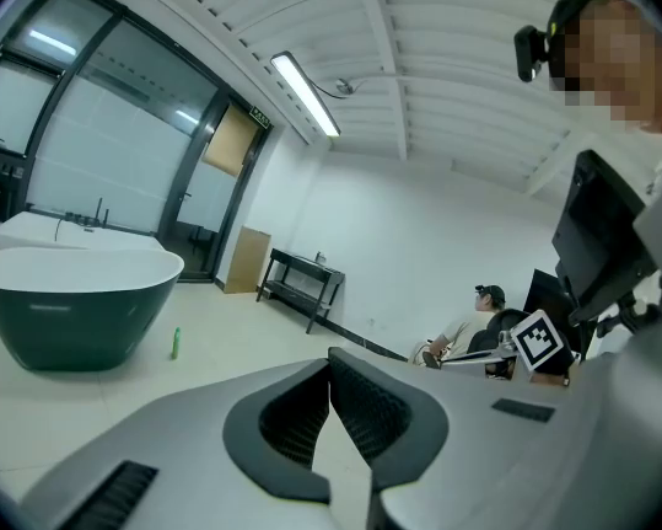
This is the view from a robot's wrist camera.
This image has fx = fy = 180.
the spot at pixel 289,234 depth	275 centimetres.
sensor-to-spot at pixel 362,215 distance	247 centimetres.
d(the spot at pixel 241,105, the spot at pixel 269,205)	145 centimetres.
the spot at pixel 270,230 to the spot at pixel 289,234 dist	32 centimetres.
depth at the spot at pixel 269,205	258 centimetres.
